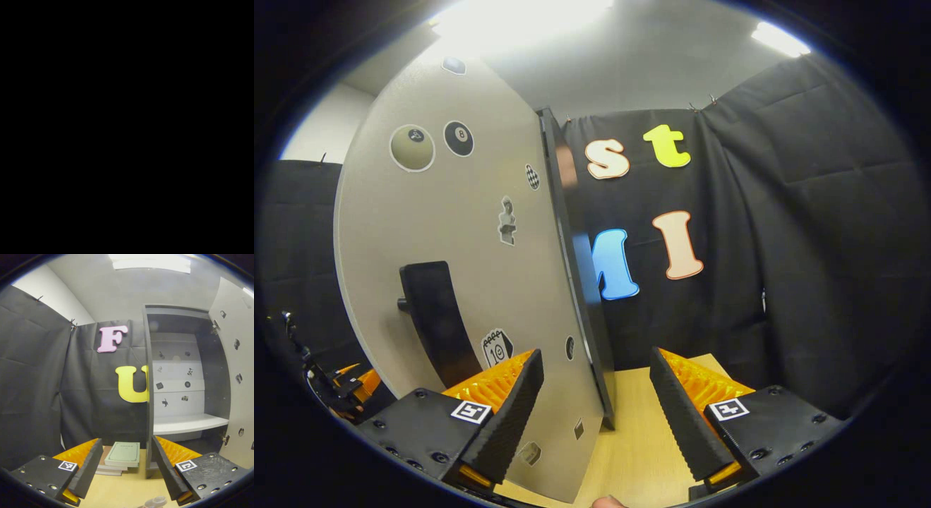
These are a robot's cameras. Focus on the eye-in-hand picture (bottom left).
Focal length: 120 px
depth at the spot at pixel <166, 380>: 704 millimeters
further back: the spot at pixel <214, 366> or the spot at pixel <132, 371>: the spot at pixel <132, 371>
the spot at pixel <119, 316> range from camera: 2391 millimeters
